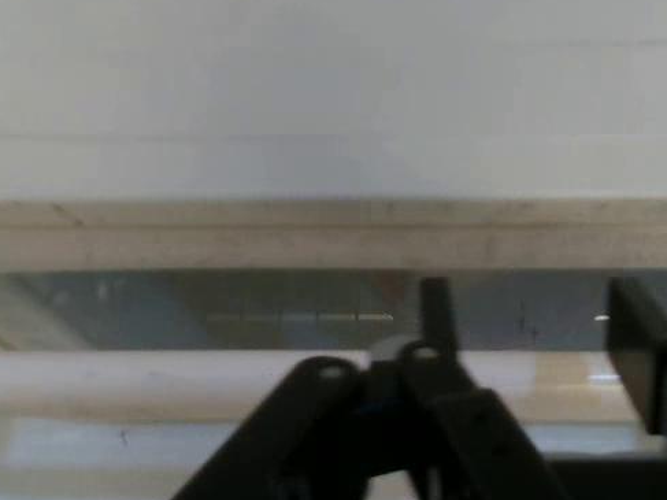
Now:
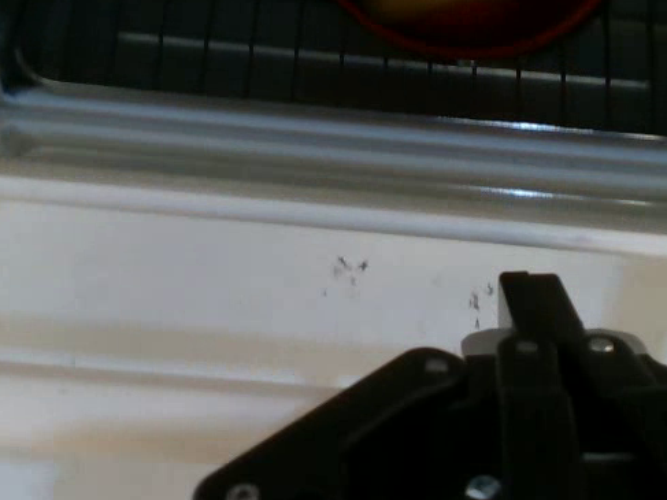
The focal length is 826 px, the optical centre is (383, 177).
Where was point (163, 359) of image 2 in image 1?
out of view
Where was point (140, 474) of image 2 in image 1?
out of view
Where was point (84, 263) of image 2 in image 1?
out of view
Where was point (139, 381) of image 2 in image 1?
out of view
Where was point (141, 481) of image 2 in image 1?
out of view
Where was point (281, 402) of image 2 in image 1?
out of view
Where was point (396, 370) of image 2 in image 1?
on the gripper
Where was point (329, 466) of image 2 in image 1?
on the gripper
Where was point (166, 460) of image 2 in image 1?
out of view
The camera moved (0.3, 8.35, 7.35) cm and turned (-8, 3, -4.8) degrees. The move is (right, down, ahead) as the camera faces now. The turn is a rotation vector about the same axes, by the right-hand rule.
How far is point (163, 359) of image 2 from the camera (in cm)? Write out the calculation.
In image 1: out of view, so can't triangulate
Estimated depth ≈ 41.9 cm
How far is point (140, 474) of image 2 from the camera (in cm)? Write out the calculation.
In image 1: out of view, so can't triangulate
Estimated depth ≈ 39.9 cm
